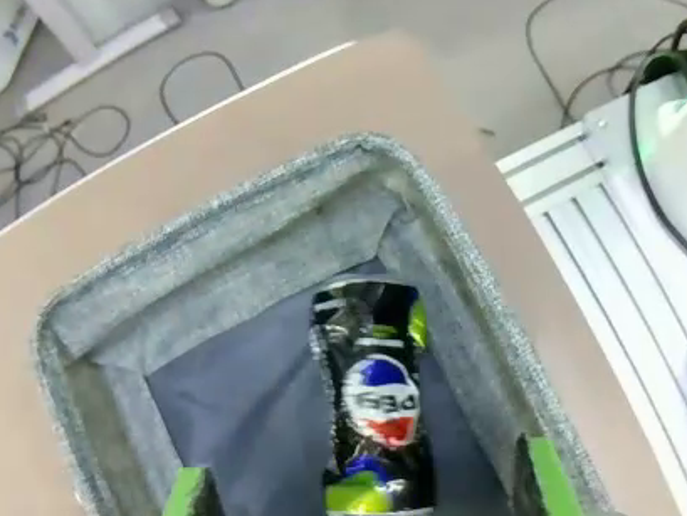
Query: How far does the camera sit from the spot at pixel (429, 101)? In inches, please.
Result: About 15.7 in from the camera.
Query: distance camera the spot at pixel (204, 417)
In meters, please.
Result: The depth is 0.343 m.
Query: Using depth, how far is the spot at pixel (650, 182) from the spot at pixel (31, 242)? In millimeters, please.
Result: Just about 505 mm.
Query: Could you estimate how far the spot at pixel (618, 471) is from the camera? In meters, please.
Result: 0.322 m.
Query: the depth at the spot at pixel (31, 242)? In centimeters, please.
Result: The depth is 39.6 cm.
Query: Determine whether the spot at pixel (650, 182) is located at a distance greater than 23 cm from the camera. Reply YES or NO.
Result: YES
